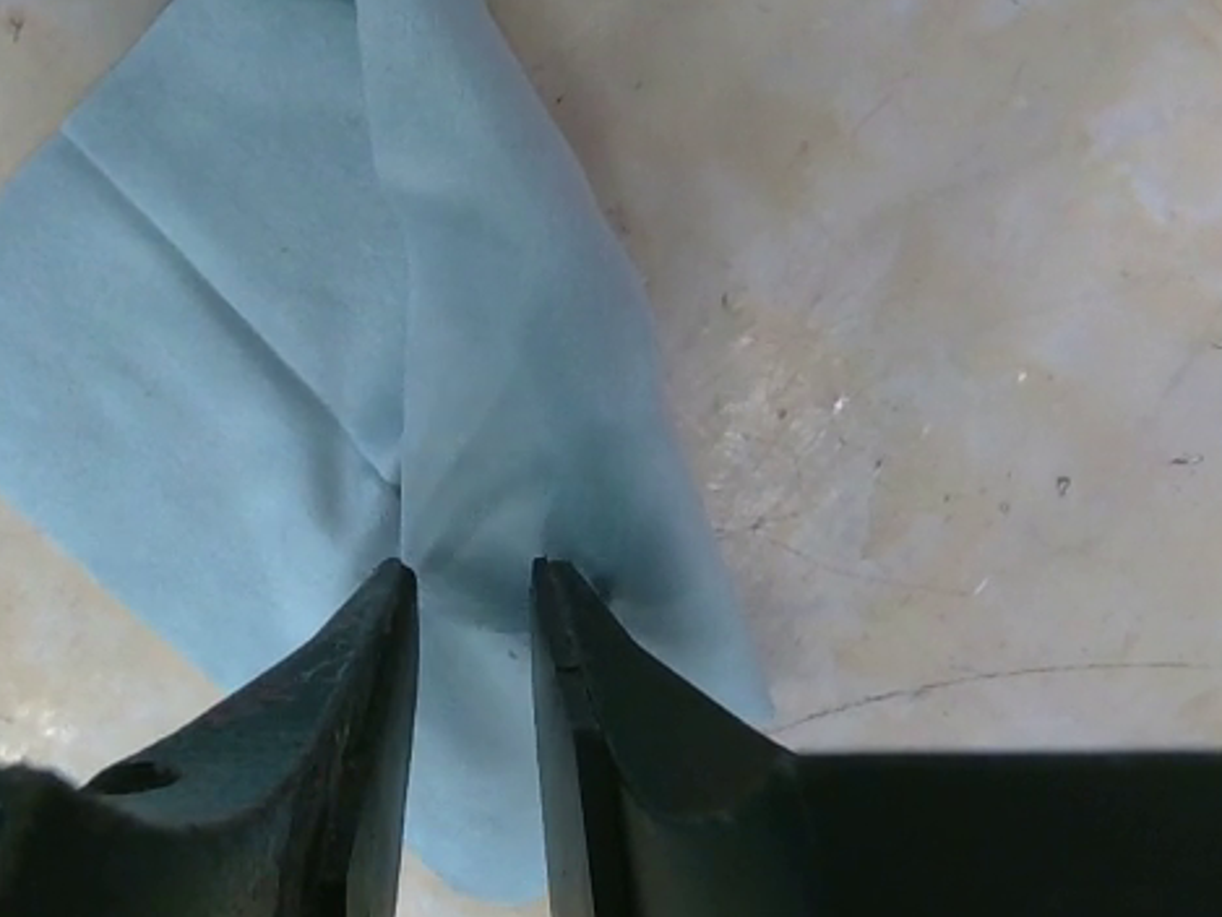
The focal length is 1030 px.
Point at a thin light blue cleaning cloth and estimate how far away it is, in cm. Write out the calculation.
Pixel: (300, 321)
Edges: (108, 80), (770, 706)
Span in the image = √((770 − 108)² + (706 − 80)²) = 911 px
True span ≈ 13.4 cm
Depth = focal length × true span / span in the image = 1030 × 13.4 / 911 = 15.2 cm
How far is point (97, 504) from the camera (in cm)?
15.5
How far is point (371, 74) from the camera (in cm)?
12.6
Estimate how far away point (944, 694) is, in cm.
15.8
